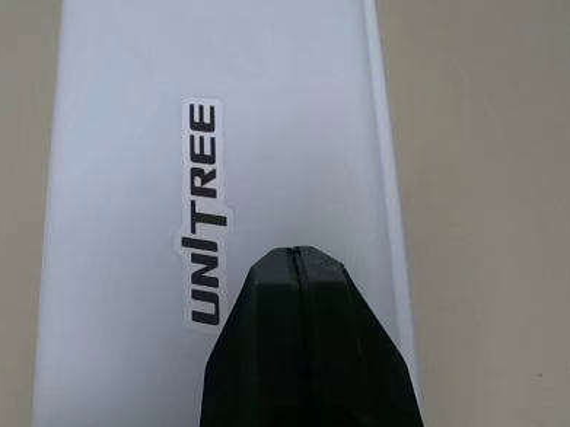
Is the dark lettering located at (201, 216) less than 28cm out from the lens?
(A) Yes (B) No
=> A
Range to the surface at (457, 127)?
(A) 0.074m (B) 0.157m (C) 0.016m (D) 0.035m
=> B
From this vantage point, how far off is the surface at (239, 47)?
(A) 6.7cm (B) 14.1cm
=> B
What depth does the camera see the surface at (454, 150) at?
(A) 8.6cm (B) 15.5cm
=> B
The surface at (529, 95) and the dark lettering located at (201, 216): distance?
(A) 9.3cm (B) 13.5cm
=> A
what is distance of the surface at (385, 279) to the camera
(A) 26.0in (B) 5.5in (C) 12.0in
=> B
